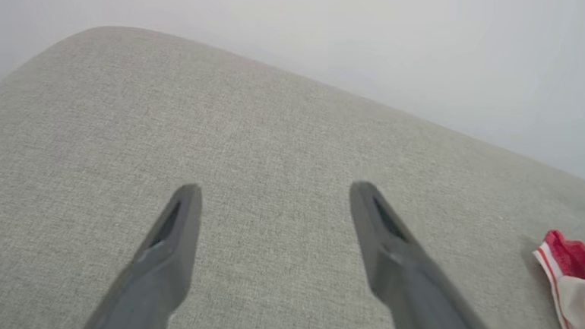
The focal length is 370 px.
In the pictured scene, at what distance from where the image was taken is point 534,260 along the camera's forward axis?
295mm

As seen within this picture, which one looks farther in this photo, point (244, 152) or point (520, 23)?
point (520, 23)

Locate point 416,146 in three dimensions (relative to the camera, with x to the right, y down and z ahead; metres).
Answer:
(0.119, -0.018, 0.363)

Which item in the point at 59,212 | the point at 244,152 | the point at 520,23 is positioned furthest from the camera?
the point at 520,23

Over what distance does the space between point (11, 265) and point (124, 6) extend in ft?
1.54

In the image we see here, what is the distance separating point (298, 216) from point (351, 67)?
1.201 feet

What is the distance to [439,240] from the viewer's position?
0.921 ft

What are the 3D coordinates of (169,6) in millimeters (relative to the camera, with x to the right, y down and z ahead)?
(-186, -236, 529)

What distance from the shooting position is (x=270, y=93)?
1.250 ft

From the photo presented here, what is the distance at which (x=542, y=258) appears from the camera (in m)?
0.28

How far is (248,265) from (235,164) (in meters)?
0.09

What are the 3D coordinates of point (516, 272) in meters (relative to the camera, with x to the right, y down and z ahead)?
(0.162, 0.078, 0.279)

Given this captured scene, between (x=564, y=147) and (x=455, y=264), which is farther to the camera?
(x=564, y=147)

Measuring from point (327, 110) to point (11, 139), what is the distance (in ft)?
0.89

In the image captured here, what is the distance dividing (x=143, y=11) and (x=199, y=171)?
0.39 meters

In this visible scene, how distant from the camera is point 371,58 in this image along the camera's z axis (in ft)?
1.83

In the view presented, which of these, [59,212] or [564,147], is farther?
[564,147]

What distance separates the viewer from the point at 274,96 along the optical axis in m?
0.38

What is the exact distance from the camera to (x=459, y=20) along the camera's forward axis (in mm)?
516

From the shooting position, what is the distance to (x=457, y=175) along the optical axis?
0.34 meters

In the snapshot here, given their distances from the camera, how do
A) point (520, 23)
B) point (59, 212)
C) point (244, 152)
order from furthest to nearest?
point (520, 23)
point (244, 152)
point (59, 212)

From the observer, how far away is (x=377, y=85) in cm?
58.6

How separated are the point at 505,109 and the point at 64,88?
0.61 m
